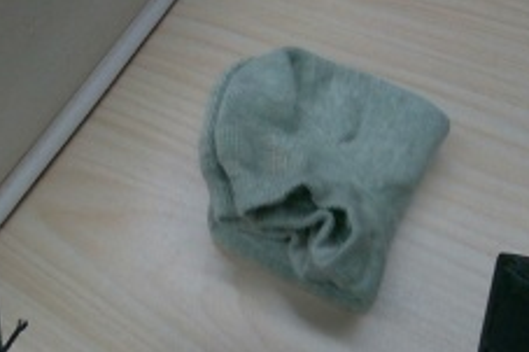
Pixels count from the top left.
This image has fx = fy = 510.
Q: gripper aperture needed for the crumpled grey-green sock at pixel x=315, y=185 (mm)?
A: About 77 millimetres
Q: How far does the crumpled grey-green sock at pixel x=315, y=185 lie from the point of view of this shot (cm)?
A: About 16.1 centimetres
